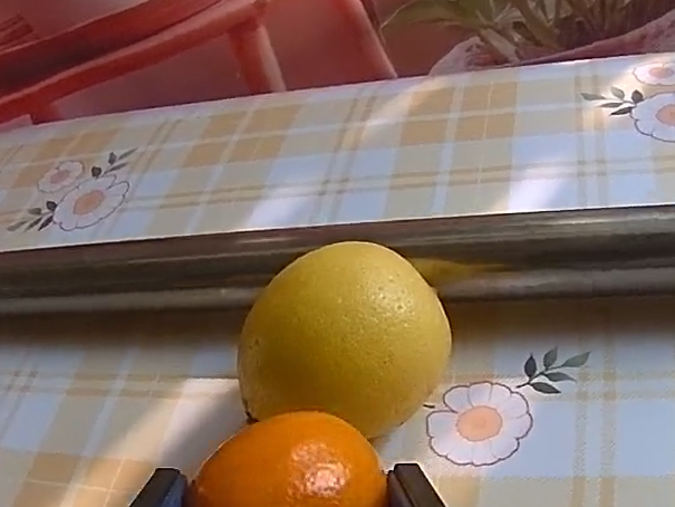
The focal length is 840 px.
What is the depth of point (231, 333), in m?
0.29
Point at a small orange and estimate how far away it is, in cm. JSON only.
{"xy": [290, 500], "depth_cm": 12.6}
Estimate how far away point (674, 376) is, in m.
0.22
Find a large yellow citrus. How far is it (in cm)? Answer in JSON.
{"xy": [346, 335], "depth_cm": 21.6}
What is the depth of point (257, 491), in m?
0.13
